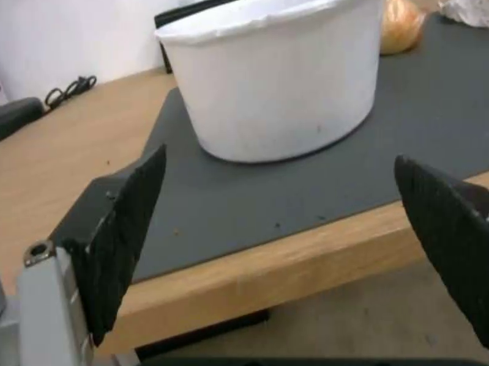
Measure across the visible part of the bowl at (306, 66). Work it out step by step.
Real size ≈ 17.0 cm
Endpoints: (185, 103), (379, 44)
Size in pixels = √((379 − 185)² + (103 − 44)²) = 203 px
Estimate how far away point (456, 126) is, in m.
0.229
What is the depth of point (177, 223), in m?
0.223
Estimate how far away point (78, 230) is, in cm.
7.9
